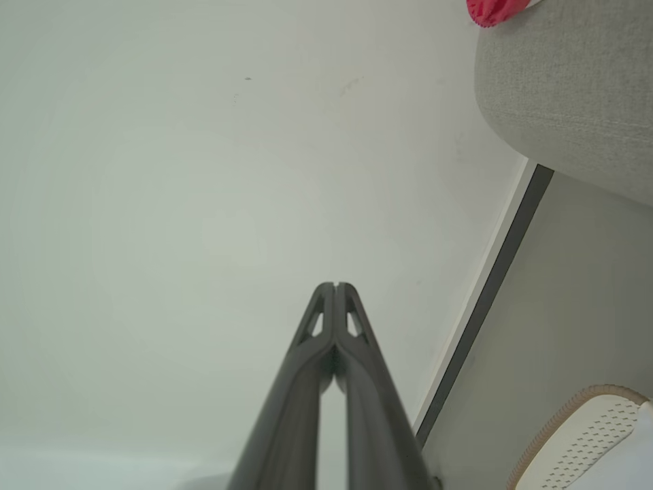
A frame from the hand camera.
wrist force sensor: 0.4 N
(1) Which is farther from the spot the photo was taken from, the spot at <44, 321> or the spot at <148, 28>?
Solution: The spot at <44, 321>.
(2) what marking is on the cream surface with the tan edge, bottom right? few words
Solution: Rows of small dark holes
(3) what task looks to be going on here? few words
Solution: None evident, nothing being handled
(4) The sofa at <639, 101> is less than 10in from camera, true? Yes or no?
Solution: Yes.
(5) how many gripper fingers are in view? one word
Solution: Two
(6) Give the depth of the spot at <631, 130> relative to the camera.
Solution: Approximately 7.1in.
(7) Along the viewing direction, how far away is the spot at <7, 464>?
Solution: Approximately 35.5in.
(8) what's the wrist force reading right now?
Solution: The wrist force sensor reads 0.4 N.
